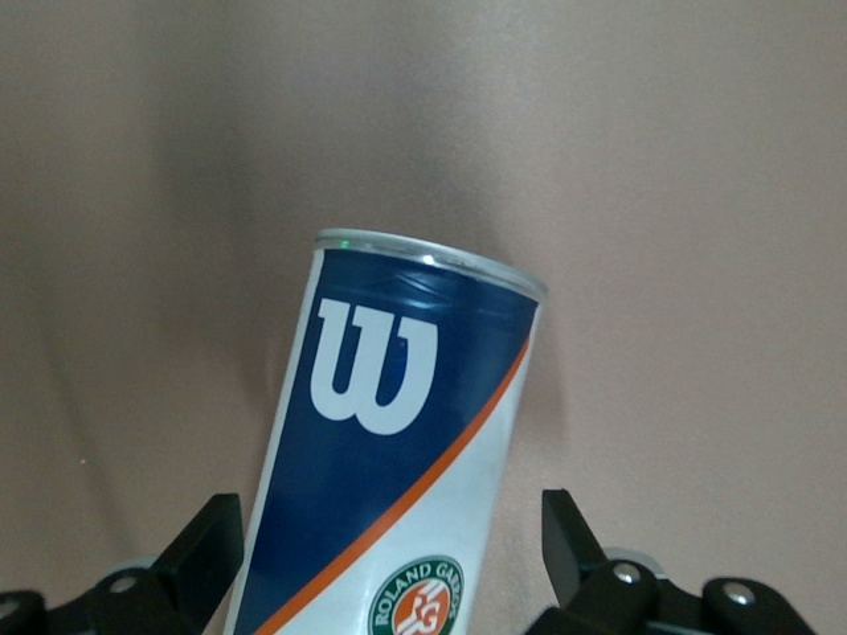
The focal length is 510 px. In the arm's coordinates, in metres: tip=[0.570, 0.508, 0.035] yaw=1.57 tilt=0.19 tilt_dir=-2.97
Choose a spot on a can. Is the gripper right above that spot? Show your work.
Can: at (404, 382)
Where the gripper would land: (393, 505)
Offset right in the image: about 0.006 m
Offset up in the image: about 0.041 m
Image right, in the arm's axes = (cos(yaw), sin(yaw)) = (cos(1.57), sin(1.57)) = (0.001, 1.000)
Image up, in the arm's axes = (-sin(yaw), cos(yaw)) = (-1.000, 0.001)
Move = offset right * image right + offset up * image up = 0.006 * (0.001, 1.000) + 0.041 * (-1.000, 0.001) = (-0.041, 0.006) m
Goal = tip + move = (0.570, 0.508) + (-0.041, 0.006) = (0.529, 0.514) m
Distance to move = sqrt((-0.041)^2 + 0.006^2) = 0.041 m
Lined up (within 0.02 m)? 0.041 >= 0.02, so no
